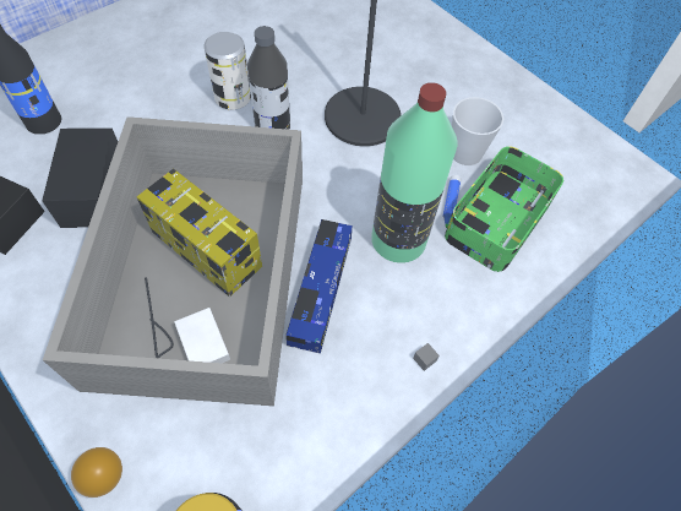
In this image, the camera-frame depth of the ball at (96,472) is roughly 67.6 cm.
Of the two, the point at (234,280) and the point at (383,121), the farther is the point at (383,121).
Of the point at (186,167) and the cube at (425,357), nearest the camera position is the cube at (425,357).
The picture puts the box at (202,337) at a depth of 79.5 cm.
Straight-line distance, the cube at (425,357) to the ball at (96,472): 43.0 cm.
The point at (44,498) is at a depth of 124.1 cm.
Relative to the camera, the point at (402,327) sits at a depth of 84.0 cm.
